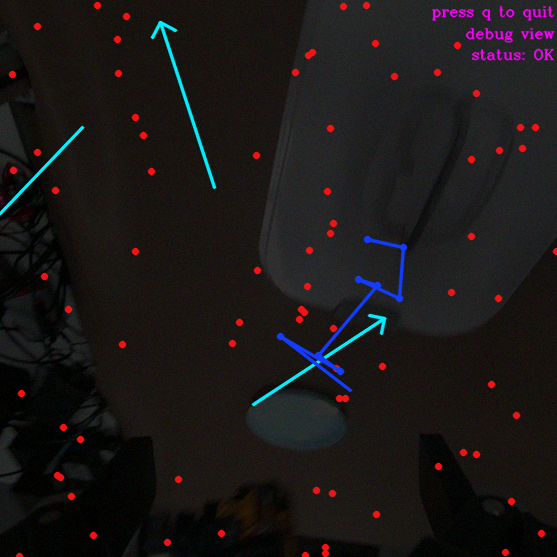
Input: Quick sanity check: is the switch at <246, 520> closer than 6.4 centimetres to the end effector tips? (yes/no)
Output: no
